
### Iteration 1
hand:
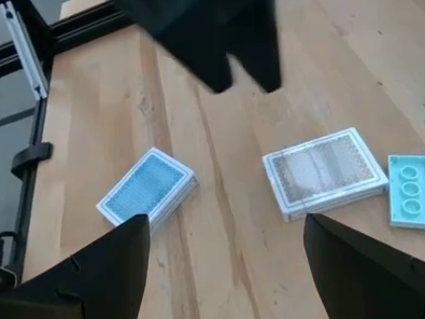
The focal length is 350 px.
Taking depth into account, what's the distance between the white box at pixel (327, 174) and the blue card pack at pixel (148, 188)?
Around 17.1 centimetres.

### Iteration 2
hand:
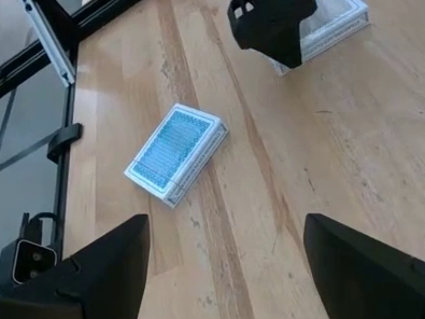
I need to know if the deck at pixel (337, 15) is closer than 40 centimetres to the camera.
yes
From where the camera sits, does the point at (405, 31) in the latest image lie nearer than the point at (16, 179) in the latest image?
yes

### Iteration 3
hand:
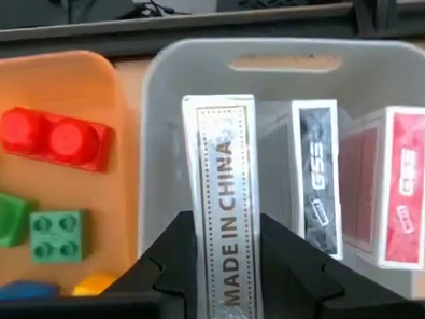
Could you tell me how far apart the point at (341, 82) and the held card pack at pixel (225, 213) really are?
About 14.3 centimetres.
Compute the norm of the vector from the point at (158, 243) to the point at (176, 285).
They're about 2.1 centimetres apart.

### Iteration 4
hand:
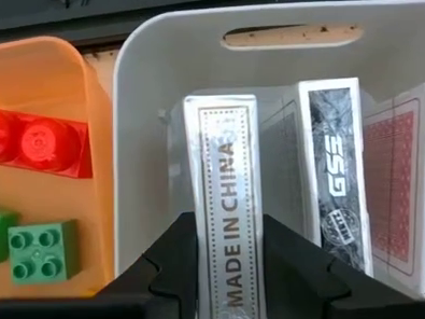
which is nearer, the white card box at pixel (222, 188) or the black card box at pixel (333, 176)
The white card box is closer.

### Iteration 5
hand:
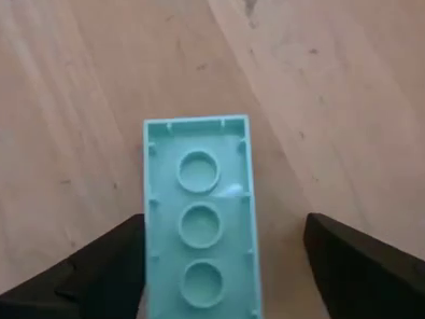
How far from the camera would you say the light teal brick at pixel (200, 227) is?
9.5 centimetres from the camera.
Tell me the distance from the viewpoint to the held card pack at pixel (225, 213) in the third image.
Roughly 8.9 centimetres.
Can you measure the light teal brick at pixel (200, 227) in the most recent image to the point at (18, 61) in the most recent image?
About 8.7 centimetres apart.
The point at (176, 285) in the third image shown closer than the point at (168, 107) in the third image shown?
yes
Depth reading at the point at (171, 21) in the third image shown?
The point at (171, 21) in the third image shown sits about 22.6 centimetres away.
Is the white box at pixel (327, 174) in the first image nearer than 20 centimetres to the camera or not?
no
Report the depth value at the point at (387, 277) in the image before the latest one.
Estimated at 12.7 centimetres.
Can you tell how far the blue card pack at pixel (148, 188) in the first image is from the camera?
Looks like 35.0 centimetres.
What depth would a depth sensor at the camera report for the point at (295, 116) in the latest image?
About 11.6 centimetres from the camera.
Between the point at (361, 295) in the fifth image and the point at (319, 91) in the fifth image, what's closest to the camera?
The nearer one is the point at (361, 295) in the fifth image.
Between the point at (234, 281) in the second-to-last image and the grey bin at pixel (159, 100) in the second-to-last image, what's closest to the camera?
The point at (234, 281) in the second-to-last image is closest.
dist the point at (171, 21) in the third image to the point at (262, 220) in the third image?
Somewhere around 16.9 centimetres.
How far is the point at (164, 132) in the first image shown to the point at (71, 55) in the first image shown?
28.5 centimetres or so.
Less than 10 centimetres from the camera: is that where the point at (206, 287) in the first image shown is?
no
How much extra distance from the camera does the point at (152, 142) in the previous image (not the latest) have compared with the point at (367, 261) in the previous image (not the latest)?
My estimate is 6.0 centimetres.
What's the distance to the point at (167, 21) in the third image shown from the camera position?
I'd estimate 22.6 centimetres.
